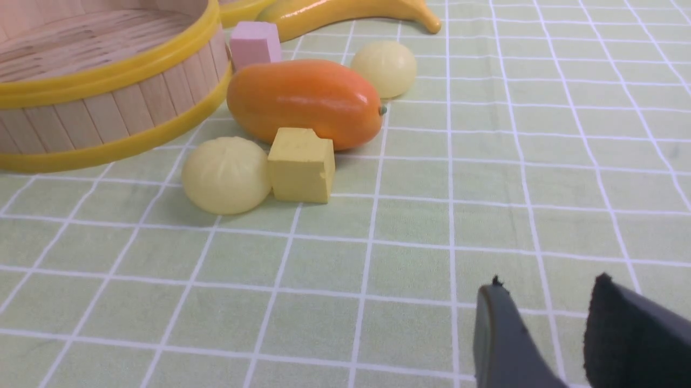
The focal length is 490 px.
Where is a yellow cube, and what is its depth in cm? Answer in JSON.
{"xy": [300, 154], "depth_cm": 28.8}
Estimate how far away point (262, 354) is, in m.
0.23
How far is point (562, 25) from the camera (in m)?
0.47
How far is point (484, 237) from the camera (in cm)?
27.9
